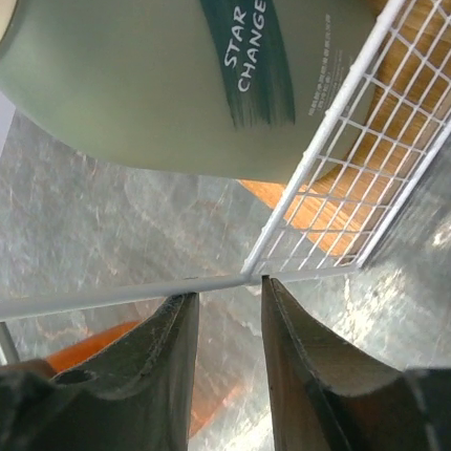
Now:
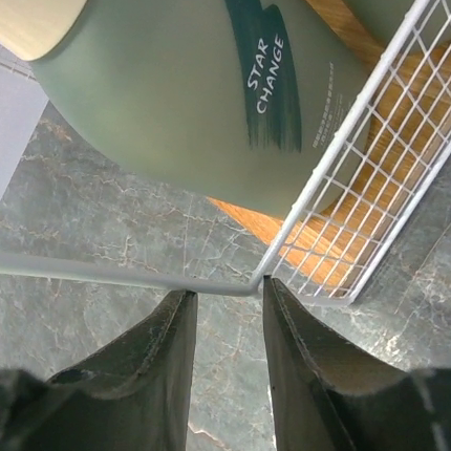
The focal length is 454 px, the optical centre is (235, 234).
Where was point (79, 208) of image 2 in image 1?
hidden
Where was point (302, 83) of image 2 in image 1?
moved
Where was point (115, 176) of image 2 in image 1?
hidden
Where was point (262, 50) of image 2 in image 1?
moved
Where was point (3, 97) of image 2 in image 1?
out of view
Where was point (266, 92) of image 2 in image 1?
moved
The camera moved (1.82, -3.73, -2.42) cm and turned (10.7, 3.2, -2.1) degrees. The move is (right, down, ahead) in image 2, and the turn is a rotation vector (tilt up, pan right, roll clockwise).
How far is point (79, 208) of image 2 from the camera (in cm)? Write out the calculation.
Match in image 1: hidden, so can't triangulate
Depth ≈ 37.1 cm
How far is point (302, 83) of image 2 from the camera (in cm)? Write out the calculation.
Match in image 1: it moved, so can't triangulate
Depth ≈ 15.6 cm
